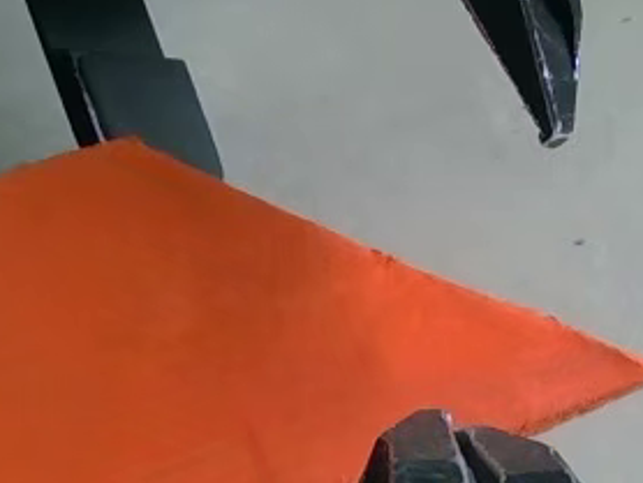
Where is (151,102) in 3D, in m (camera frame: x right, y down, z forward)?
(-0.031, -0.025, 0.175)

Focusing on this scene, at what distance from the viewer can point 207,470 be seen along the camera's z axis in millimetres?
147

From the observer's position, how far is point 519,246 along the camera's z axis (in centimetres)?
18.8

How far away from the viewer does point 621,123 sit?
0.697ft

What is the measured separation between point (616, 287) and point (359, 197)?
61 mm

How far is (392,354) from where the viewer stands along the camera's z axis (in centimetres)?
15.4

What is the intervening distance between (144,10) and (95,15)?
1.1 cm

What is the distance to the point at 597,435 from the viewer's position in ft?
0.500

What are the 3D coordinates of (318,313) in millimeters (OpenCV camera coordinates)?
(0, 12, 153)

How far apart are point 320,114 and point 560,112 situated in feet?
0.339

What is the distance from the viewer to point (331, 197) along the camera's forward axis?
0.677 ft

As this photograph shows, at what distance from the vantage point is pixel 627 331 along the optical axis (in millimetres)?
169

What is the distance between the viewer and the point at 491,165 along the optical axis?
208 millimetres

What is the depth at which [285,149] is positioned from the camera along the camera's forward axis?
221 mm

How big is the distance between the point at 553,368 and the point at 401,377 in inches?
1.14

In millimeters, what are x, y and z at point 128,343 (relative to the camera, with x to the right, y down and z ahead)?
(-31, 17, 150)
